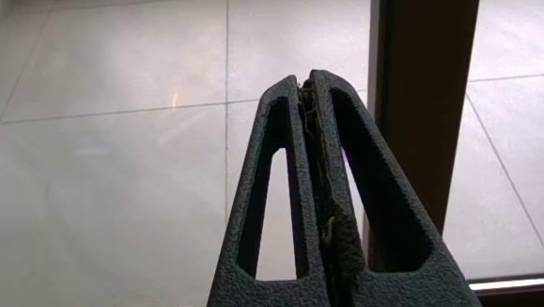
- lens-to-point (417, 160) distance (m): 0.67
- point (213, 138) z-depth (m): 1.43
- range offset point (82, 96) behind point (77, 230) (m): 0.28
